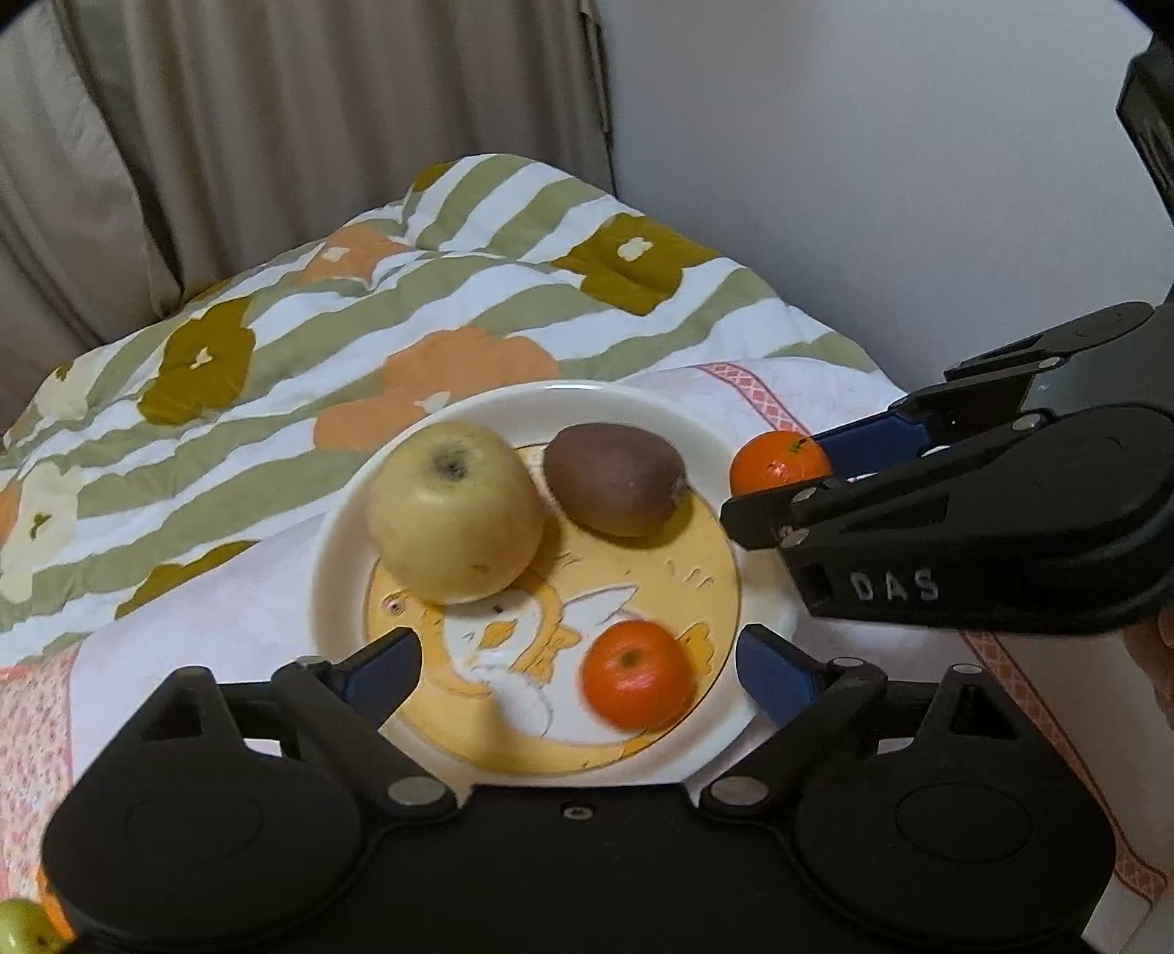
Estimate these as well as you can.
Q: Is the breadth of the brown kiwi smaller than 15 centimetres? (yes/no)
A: yes
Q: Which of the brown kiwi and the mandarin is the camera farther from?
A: the brown kiwi
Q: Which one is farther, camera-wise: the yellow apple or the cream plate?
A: the cream plate
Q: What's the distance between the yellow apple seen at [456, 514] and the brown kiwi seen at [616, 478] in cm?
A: roughly 6.8 centimetres
